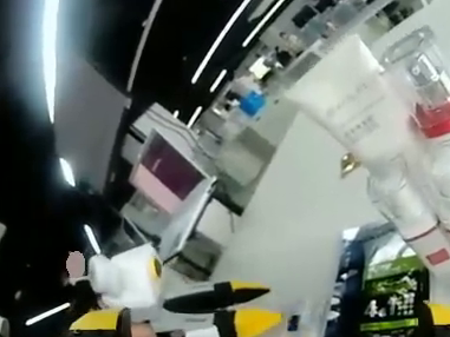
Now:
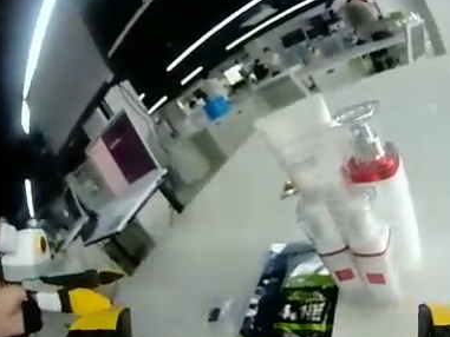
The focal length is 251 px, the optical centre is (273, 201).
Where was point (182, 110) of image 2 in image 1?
[219, 115]
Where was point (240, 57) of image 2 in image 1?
[259, 49]
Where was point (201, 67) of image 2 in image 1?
[225, 70]
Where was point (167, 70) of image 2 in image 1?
[192, 82]
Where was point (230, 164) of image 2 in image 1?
[280, 152]
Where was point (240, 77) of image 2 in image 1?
[266, 68]
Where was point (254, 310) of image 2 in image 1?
[336, 312]
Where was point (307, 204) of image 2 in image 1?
[379, 179]
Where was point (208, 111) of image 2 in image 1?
[245, 109]
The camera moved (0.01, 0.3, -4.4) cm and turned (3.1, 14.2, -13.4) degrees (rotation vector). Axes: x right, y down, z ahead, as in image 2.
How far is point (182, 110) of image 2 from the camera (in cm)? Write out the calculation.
In image 1: (219, 115)
Lens distortion: too large to triangulate
Estimated depth ≈ 451.1 cm
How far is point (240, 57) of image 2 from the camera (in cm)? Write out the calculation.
In image 1: (259, 49)
Lens distortion: too large to triangulate
Estimated depth ≈ 416.2 cm
